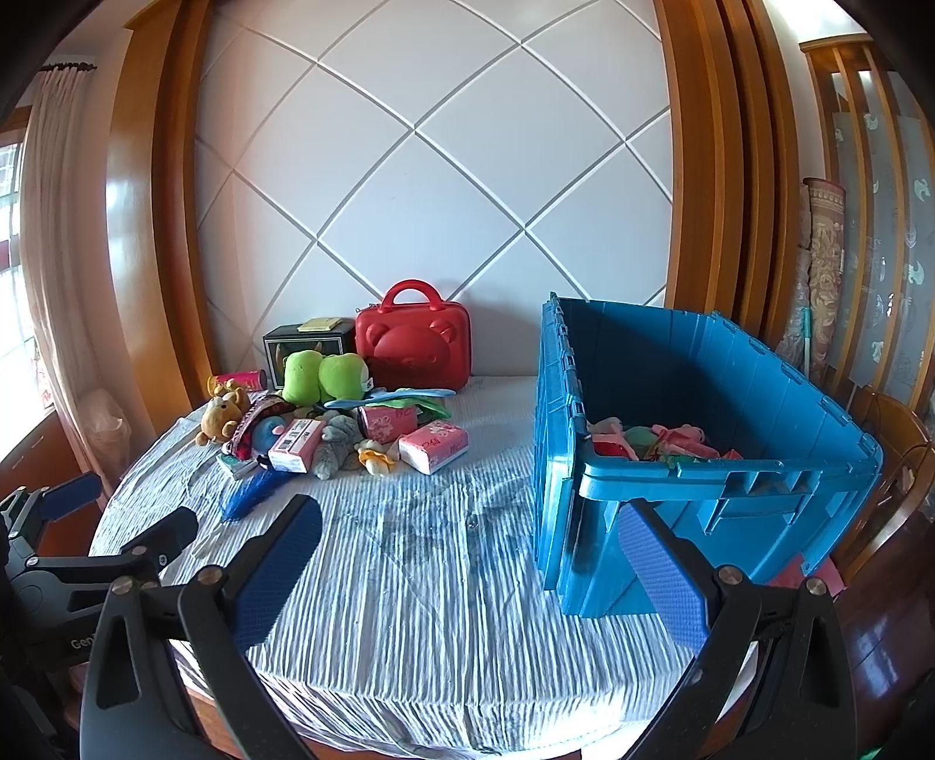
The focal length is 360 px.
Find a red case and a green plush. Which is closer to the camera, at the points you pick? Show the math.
Red case: at (415, 345), depth ≈ 88.1 cm
Green plush: at (325, 375), depth ≈ 77.1 cm
Comparison: 77.1 < 88.1
Answer: green plush
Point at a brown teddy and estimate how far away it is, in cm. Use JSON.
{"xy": [220, 418], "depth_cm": 72.1}
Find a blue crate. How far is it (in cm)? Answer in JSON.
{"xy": [702, 468], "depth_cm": 23.1}
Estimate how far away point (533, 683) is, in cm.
32.1
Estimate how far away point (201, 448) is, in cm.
73.1
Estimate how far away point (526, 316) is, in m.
1.02
